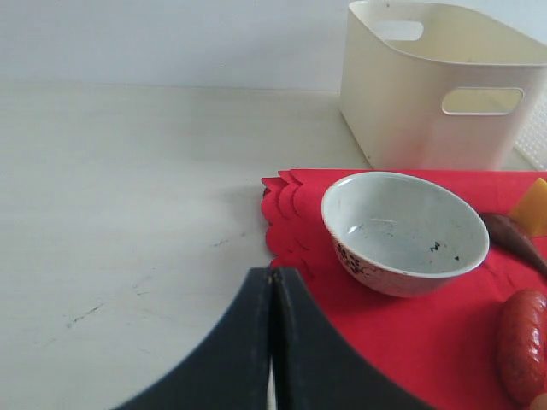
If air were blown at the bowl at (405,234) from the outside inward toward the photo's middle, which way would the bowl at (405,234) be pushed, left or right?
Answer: Left.
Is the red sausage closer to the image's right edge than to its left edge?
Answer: Yes.
